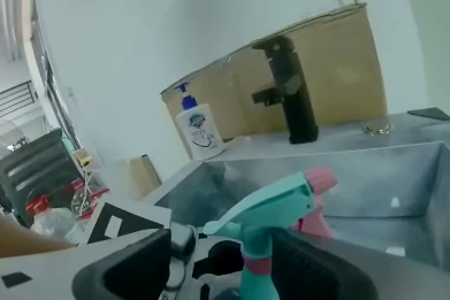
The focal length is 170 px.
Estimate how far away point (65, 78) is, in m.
1.238
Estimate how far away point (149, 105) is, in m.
0.672
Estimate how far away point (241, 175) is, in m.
0.346
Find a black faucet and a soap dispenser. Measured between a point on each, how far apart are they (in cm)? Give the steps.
Black faucet: at (289, 91), depth ≈ 17.6 cm
Soap dispenser: at (197, 125), depth ≈ 36.2 cm
Difference across the image ≈ 12.5 cm
Depth difference = 36.2 - 17.6 = 18.6 cm
Straight-line distance = sqrt(difference across the image^2 + depth difference^2) = sqrt(12.5^2 + 18.6^2) = 22.4 cm
